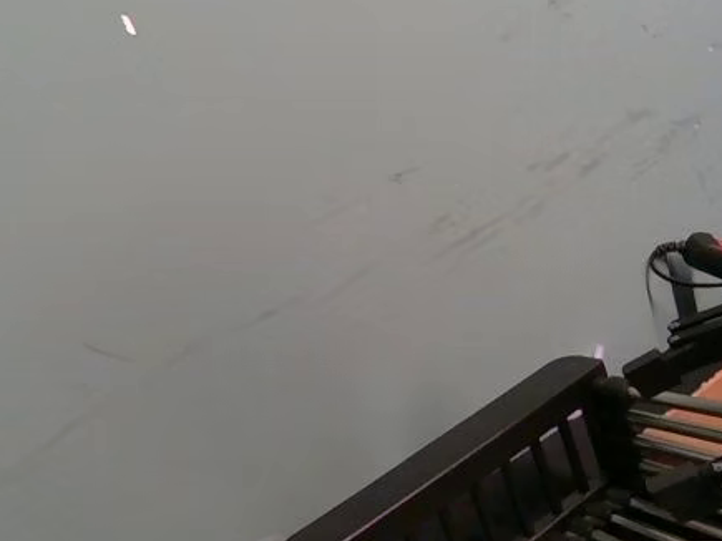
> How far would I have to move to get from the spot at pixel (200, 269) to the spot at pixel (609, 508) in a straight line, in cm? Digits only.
31.5
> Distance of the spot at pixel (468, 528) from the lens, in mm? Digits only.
423
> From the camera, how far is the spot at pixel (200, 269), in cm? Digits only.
43.0
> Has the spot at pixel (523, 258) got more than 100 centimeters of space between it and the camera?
no
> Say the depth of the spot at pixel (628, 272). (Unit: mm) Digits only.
608
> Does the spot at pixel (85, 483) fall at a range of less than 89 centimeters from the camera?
yes
